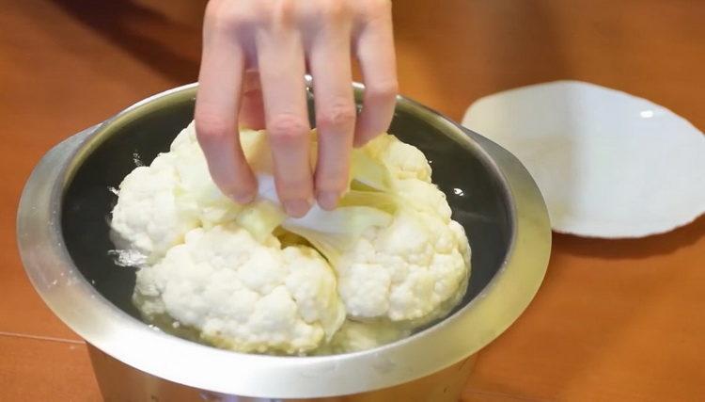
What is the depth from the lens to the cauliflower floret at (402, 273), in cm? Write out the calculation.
Edge pixels: (335, 264), (470, 264)
True size across the line of sight ≈ 7.6 cm
Size in pixels = 470 - 335 = 135 px
Focal length ≈ 1560 px
Distance = focal length · true size / size in pixels = 1560 · 7.6 / 135 = 87.8 cm
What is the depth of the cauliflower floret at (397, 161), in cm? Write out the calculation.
Edge pixels: (378, 137), (428, 182)
True size across the line of sight ≈ 4.1 cm
Size in pixels = √((428 - 378)² + (182 - 137)²) = 67 px
Distance = focal length · true size / size in pixels = 1560 · 4.1 / 67 = 95.5 cm
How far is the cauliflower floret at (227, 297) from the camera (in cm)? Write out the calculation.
Edge pixels: (139, 270), (346, 317)
True size across the line of sight ≈ 11.7 cm
Size in pixels = √((346 - 139)² + (317 - 270)²) = 212 px
Distance = focal length · true size / size in pixels = 1560 · 11.7 / 212 = 86.1 cm
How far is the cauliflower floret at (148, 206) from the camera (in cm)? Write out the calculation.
Edge pixels: (110, 237), (183, 194)
True size across the line of sight ≈ 4.9 cm
Size in pixels = √((183 - 110)² + (237 - 194)²) = 85 px
Distance = focal length · true size / size in pixels = 1560 · 4.9 / 85 = 89.9 cm
